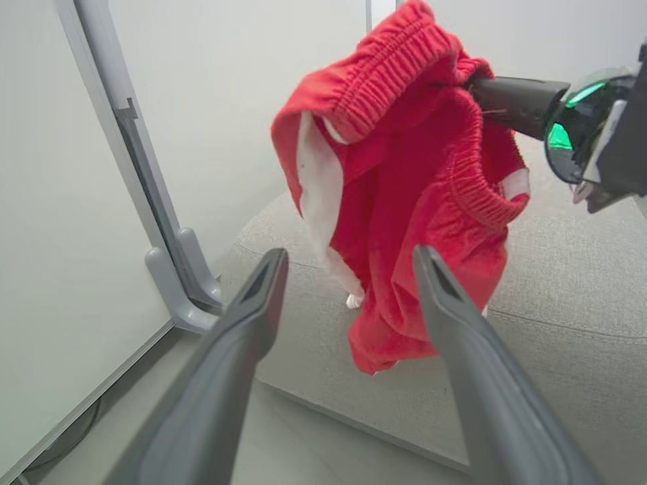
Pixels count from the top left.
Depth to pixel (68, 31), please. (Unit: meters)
0.476 meters
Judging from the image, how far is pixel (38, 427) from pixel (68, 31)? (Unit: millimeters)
584 millimeters
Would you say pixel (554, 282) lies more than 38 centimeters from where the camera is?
no
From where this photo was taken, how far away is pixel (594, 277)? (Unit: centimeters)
28.4 centimeters
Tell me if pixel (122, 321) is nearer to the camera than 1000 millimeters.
yes
